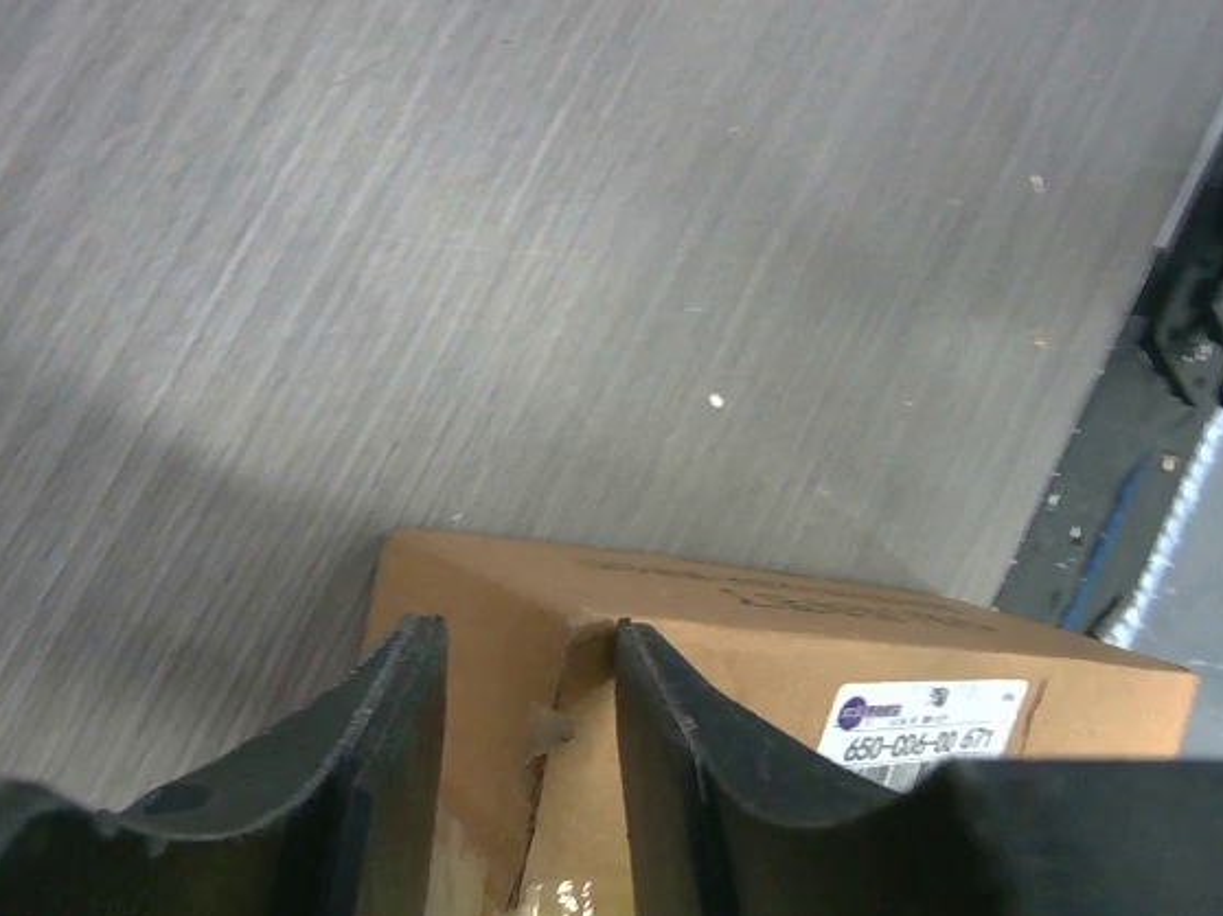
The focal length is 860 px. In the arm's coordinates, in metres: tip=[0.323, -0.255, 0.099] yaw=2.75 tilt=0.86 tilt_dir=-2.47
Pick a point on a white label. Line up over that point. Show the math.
White label: at (890, 733)
Spot straight below the gripper: (498, 622)
Offset right in the image ≈ 0.090 m
Offset up in the image ≈ -0.033 m
Image right, in the arm's axes = (cos(yaw), sin(yaw)) = (cos(2.75), sin(2.75)) = (-0.924, 0.382)
Image up, in the arm's axes = (-sin(yaw), cos(yaw)) = (-0.382, -0.924)
Move = offset right × image right + offset up × image up = 0.090 × (-0.924, 0.382) + (-0.033) × (-0.382, -0.924) = (-0.071, 0.065) m
Target = tip + move = (0.323, -0.255) + (-0.071, 0.065) = (0.252, -0.190) m
Length of the move = √((-0.071)² + 0.065²) = 0.096 m
Lined up to begin with (within 0.02 m)? 0.096 ≥ 0.02, so no
